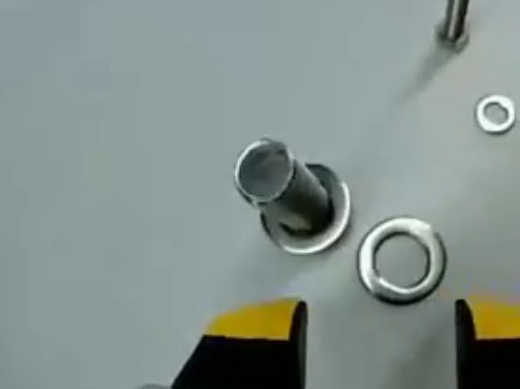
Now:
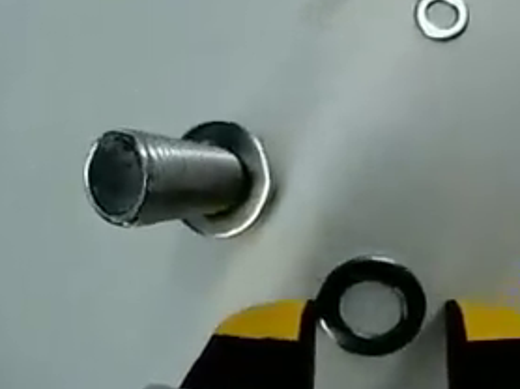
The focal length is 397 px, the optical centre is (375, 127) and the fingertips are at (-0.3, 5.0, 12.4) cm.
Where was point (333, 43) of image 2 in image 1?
[411, 124]
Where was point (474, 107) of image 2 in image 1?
[512, 188]
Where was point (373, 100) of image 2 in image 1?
[436, 171]
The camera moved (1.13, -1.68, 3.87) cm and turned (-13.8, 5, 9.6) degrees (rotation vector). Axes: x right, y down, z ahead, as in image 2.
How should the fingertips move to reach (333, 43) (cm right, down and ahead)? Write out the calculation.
Match in image 1: (411, 124)
Lens distortion: small
With the camera's turn undone = (411, 124) rotated by (13.8, -5, -9.6) degrees = (368, 24)
Disparity in x = 368 − 333 = 35 px
Pixels from centre = 368 − 375 = -7 px
Depth = (focal length × move right − pixels from centre × move ahead) ÷ disparity = (397 × 1.13 − (-7) × 3.87) ÷ 35 = (448.61 − (-27.09)) ÷ 35 = 475.7 ÷ 35 = 13.6 cm
Right of the camera = (x − centre x) × depth ÷ focal length = (333 − 375) × 13.6 ÷ 397 = -1.4 cm
Down from the camera = (y − centre y) × depth ÷ focal length = (43 − 127) × 13.6 ÷ 397 = -2.9 cm
Offset = (right, down, depth) − fingertips = (-1.4, -2.9, 13.6) − (-0.3, 5.0, 12.4) = (-1.1, -7.9, 1.2) cm
Between the fingers? no
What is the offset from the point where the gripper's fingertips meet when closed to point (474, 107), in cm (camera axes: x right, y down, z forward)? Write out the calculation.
Match in image 1: (512, 188)
Lens distortion: small
With the camera's turn undone = (512, 188) rotated by (13.8, -5, -9.6) degrees = (474, 72)
Disparity in y = 72 − 107 = -35 px
Pixels from centre = 72 − 127 = -55 px
Depth = (focal length × move down − pixels from centre × move ahead) ÷ disparity = (397 × (-1.68) − (-55) × 3.87) ÷ (-35) = (-666.96 − (-212.85)) ÷ (-35) = -454.11 ÷ (-35) = 13.0 cm
Right of the camera = (x − centre x) × depth ÷ focal length = (474 − 375) × 13.0 ÷ 397 = 3.2 cm
Down from the camera = (y − centre y) × depth ÷ focal length = (107 − 127) × 13.0 ÷ 397 = -0.7 cm
Offset = (right, down, depth) − fingertips = (3.2, -0.7, 13.0) − (-0.3, 5.0, 12.4) = (3.5, -5.7, 0.6) cm
Between the fingers? no
